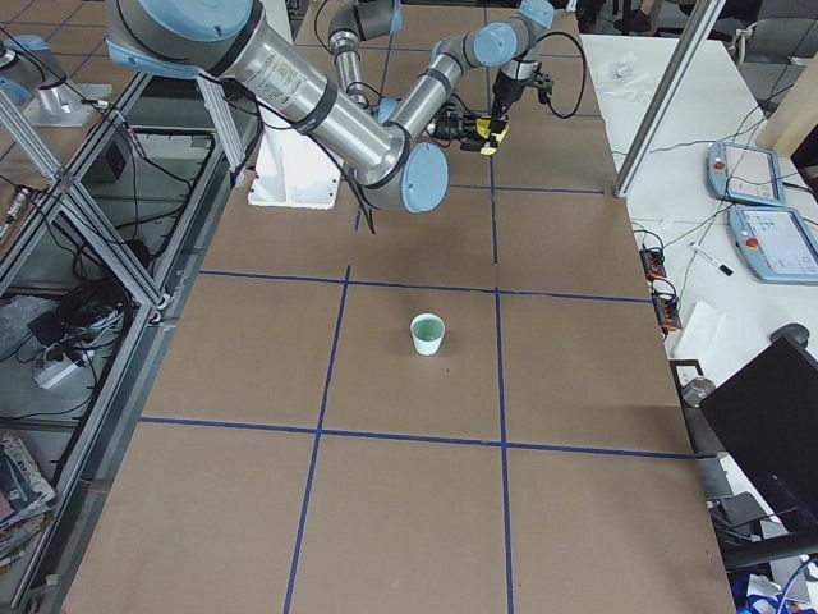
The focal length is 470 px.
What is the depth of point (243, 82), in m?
0.64
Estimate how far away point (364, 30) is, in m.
1.47
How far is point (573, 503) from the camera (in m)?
0.94
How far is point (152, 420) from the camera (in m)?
1.03
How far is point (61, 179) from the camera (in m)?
1.54
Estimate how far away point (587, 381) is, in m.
1.09
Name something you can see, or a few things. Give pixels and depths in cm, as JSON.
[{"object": "stack of books", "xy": [27, 495], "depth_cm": 152.4}, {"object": "clear plastic bag", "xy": [619, 76], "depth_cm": 196.1}, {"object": "metal cup", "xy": [697, 388], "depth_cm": 109.6}, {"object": "black monitor", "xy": [767, 411], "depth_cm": 82.3}, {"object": "orange black connector block", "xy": [665, 297], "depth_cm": 129.5}, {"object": "aluminium frame post", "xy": [701, 21], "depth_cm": 101.7}]
